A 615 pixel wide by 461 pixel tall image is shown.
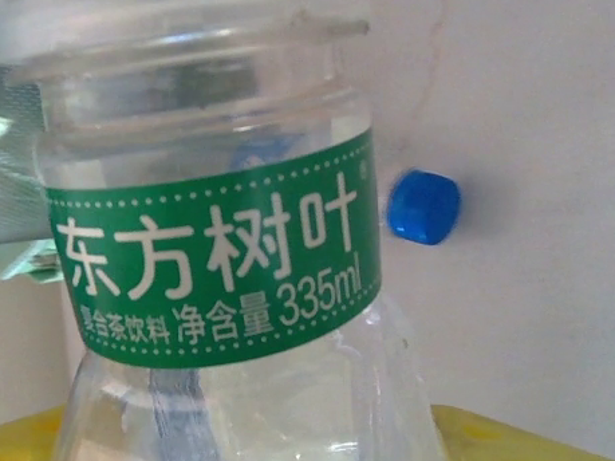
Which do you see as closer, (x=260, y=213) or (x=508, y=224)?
(x=260, y=213)

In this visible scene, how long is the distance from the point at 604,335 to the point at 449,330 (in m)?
0.066

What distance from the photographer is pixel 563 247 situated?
21.5 centimetres

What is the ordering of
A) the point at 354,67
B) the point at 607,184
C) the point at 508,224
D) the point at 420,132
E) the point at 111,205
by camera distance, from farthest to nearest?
1. the point at 354,67
2. the point at 420,132
3. the point at 508,224
4. the point at 607,184
5. the point at 111,205

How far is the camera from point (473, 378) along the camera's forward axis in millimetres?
245

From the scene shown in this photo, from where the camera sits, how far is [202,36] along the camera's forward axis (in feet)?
0.241

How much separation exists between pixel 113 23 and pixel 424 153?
20.6 centimetres

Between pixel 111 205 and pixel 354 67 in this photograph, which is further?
pixel 354 67

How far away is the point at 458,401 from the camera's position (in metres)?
0.252

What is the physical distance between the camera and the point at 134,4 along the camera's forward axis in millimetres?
71

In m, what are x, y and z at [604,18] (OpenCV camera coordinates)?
(0.108, -0.077, 0.201)

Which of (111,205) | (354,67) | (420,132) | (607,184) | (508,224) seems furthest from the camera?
(354,67)

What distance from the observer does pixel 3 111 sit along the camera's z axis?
0.233 m

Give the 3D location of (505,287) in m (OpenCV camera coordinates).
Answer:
(0.084, 0.024, 0.233)

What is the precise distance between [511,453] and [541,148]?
172mm

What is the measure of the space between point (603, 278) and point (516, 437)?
5.87 inches

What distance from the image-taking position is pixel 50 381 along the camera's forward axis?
713 mm

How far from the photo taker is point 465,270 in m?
0.247

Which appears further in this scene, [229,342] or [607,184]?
[607,184]

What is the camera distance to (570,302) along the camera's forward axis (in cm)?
21.4

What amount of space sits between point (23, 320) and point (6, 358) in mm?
55

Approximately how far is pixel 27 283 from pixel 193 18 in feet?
2.488

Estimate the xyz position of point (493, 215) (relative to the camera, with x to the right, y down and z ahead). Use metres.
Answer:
(0.080, -0.007, 0.235)
